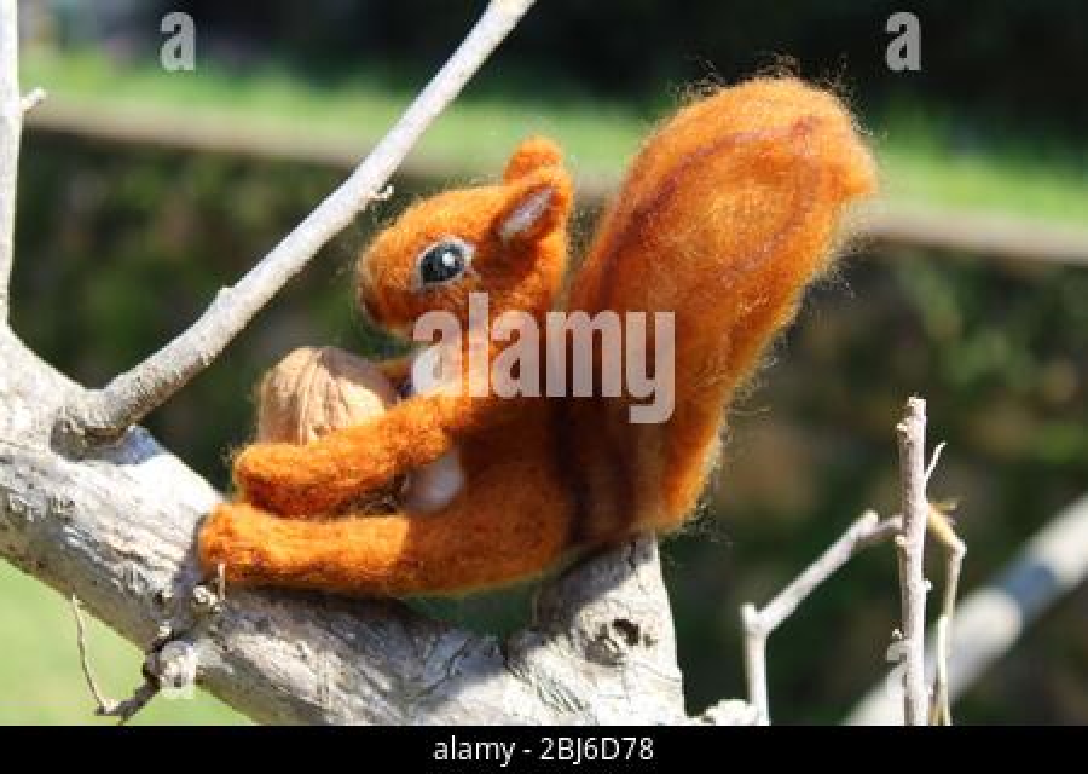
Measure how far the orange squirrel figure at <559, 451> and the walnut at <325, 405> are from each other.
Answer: The orange squirrel figure at <559, 451> and the walnut at <325, 405> are 5.1 centimetres apart.
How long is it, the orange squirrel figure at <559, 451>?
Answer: The real-world length of the orange squirrel figure at <559, 451> comes to approximately 16.3 centimetres.
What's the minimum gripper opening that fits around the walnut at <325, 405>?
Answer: The real-world width of the walnut at <325, 405> is close to 2.9 centimetres.
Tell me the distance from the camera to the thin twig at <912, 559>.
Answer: The distance between the lens and the thin twig at <912, 559> is 61.3 centimetres.
